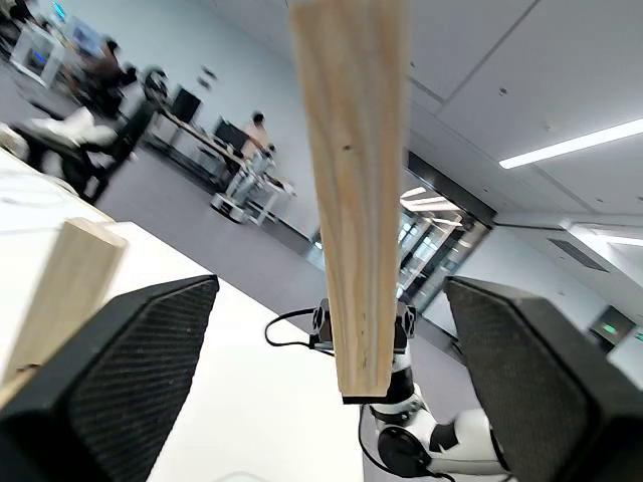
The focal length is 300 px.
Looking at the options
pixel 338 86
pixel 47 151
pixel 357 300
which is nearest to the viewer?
pixel 338 86

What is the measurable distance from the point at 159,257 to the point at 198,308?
706 millimetres

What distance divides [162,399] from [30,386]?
0.086ft

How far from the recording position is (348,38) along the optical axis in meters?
0.066

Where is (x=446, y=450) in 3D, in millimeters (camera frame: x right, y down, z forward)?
(153, 241, 395)

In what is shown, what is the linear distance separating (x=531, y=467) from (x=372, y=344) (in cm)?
7.6

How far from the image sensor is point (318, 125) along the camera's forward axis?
7.6 centimetres

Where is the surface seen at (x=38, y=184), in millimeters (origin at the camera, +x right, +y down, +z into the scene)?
(-636, -175, 667)

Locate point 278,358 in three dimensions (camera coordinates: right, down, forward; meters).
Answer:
(-0.102, 0.198, 0.631)

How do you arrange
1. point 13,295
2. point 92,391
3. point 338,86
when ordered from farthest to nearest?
point 13,295 > point 338,86 > point 92,391

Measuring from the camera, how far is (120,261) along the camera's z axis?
20.6 cm

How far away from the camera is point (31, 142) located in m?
1.181

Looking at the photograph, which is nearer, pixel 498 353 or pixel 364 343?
pixel 498 353

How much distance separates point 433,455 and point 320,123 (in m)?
0.458

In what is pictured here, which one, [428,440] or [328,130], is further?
[428,440]

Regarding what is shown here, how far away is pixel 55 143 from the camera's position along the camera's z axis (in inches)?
48.02

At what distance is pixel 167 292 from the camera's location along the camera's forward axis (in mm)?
71

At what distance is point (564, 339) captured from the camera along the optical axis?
0.055m

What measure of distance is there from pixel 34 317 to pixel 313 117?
0.228 metres

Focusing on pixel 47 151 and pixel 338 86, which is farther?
pixel 47 151

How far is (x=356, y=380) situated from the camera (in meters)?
0.146

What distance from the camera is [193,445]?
14.44 inches

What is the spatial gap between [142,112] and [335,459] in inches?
63.25
